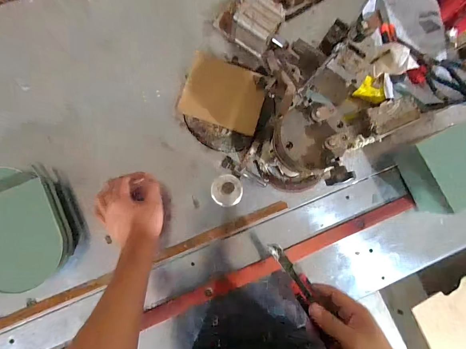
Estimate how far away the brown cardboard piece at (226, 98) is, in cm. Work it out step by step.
Edge pixels: (186, 80), (262, 106)
Real span ≈ 17.0 cm
Span in pixels = sqrt((262 - 186)^2 + (106 - 80)^2) = 80 px
Focal length ≈ 280 px
Depth = focal length * real span / span in pixels = 280 * 17.0 / 80 = 59.5 cm
